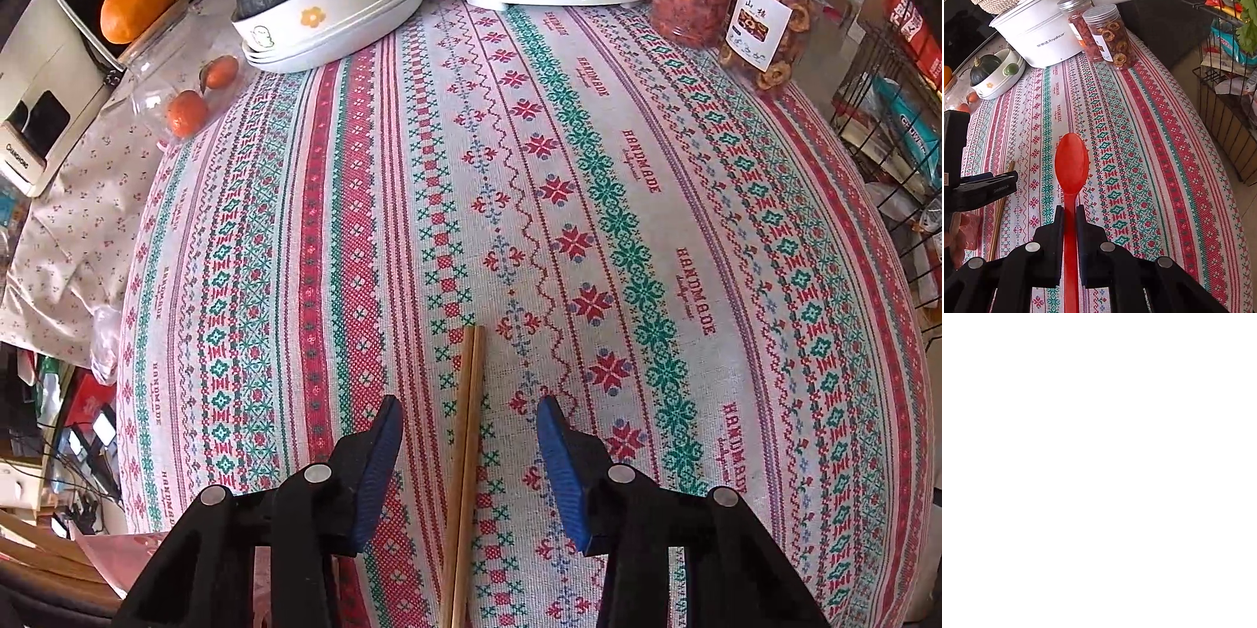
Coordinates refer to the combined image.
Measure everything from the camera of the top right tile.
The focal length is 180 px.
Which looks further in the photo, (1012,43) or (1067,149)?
(1012,43)

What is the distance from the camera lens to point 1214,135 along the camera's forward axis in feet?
1.50

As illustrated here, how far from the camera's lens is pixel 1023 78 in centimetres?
42.1

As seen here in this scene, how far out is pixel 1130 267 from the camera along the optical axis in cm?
6.2

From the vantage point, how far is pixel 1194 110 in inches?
9.16

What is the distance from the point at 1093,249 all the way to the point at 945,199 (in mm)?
127

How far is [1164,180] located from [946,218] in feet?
0.72

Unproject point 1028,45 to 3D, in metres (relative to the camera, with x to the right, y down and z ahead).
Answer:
(-0.143, -0.242, 0.319)

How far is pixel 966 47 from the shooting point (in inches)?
16.52

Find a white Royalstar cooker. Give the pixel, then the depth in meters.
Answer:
[1041, 43], 0.317 meters

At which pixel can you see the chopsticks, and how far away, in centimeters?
[997, 223], 23.9 centimeters

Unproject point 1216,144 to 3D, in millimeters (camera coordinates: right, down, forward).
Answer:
(345, -39, 466)

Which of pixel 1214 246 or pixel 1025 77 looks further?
pixel 1025 77

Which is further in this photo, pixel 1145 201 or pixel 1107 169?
pixel 1107 169

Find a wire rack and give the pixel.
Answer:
(1253, 118)

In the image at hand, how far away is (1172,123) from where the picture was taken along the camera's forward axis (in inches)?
8.86

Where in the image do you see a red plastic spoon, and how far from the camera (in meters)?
[1072,163], 0.130 meters

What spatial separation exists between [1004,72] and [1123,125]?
0.33 m

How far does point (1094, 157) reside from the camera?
0.24 m

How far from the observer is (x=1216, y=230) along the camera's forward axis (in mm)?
150

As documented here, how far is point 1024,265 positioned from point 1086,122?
24.2 centimetres
